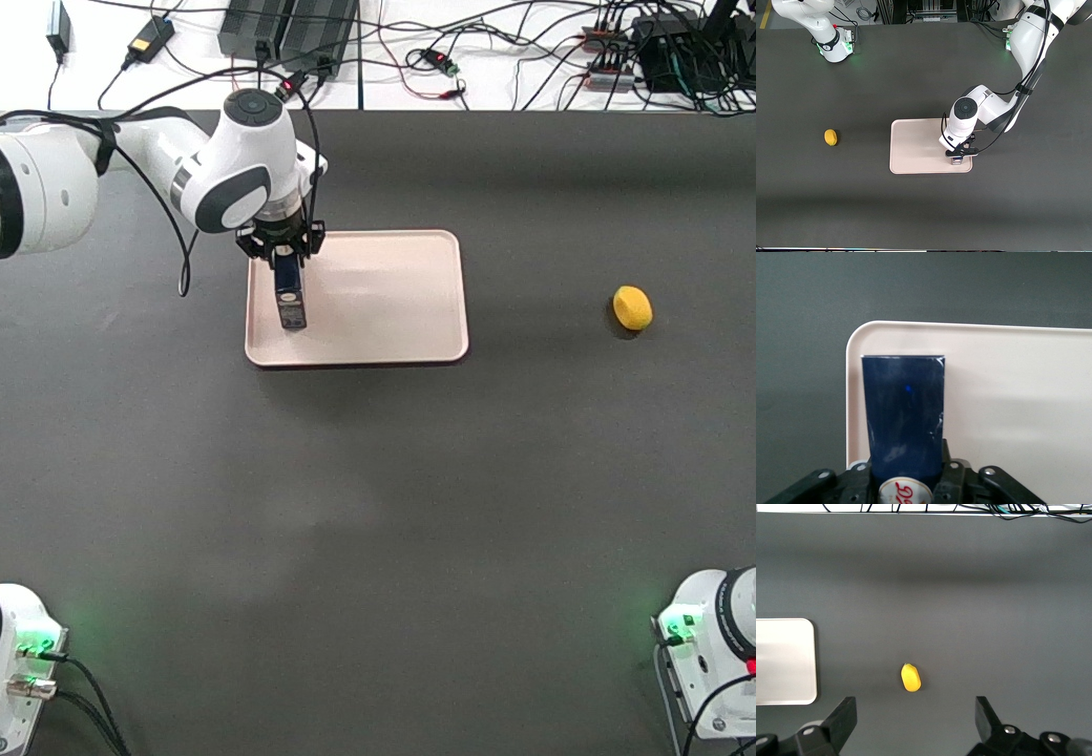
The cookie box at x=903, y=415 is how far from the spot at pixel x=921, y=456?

about 25 mm

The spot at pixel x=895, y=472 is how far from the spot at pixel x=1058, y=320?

about 215 mm

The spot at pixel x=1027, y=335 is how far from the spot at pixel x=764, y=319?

about 272 mm

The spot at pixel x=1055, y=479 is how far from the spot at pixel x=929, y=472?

about 188 mm

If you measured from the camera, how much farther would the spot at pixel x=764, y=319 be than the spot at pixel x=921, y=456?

about 98 mm

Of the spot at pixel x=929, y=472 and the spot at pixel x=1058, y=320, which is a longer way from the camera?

the spot at pixel x=1058, y=320

